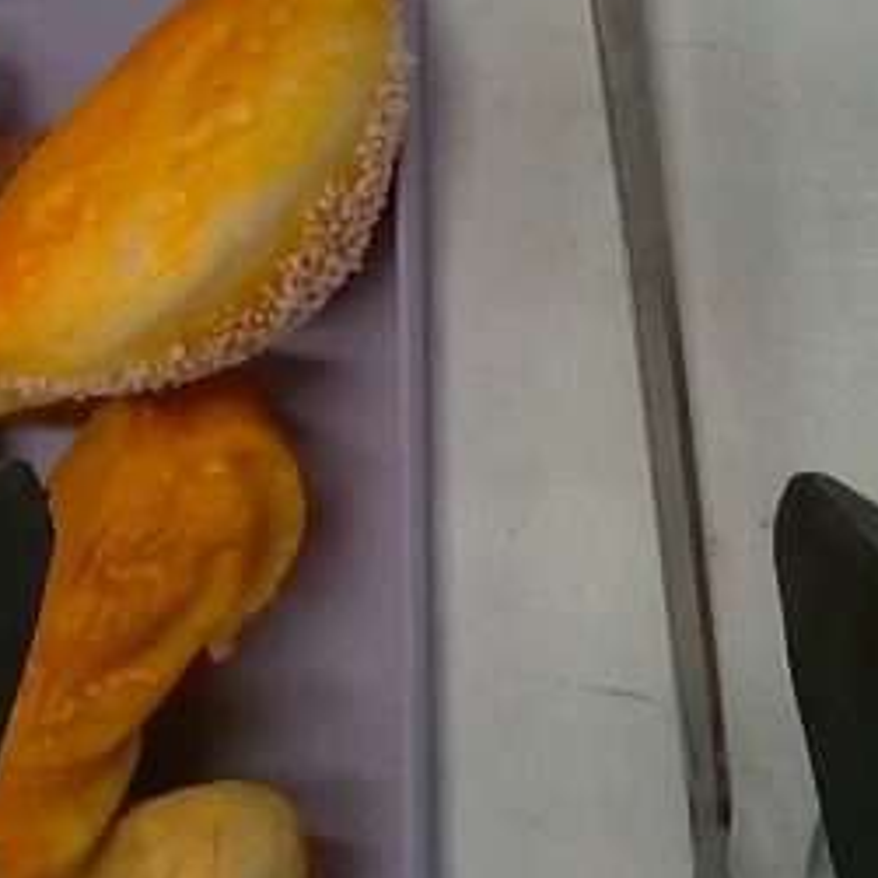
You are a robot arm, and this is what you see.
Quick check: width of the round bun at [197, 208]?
About 6.3 cm.
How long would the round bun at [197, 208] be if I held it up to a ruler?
About 10.8 cm.
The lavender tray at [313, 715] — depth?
About 31.1 cm.
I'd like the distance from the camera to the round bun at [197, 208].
About 26.0 cm.
